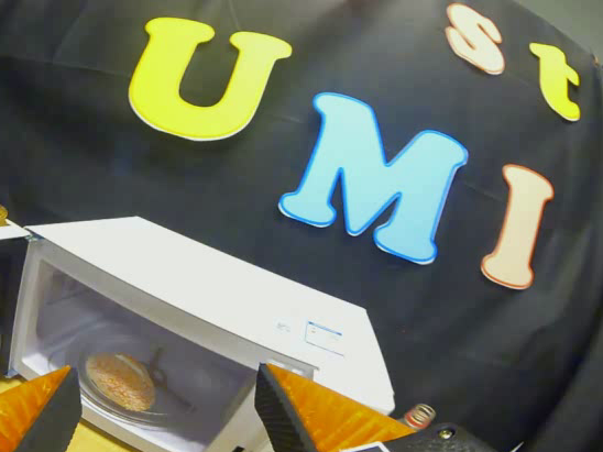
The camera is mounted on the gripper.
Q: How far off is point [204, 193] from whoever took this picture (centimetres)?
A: roughly 71.5 centimeters
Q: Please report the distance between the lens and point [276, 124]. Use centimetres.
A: roughly 71.9 centimeters
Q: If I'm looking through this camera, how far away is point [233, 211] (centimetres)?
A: roughly 72.0 centimeters
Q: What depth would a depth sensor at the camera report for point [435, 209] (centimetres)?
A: roughly 73.1 centimeters
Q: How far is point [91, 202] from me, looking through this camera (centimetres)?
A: roughly 69.9 centimeters
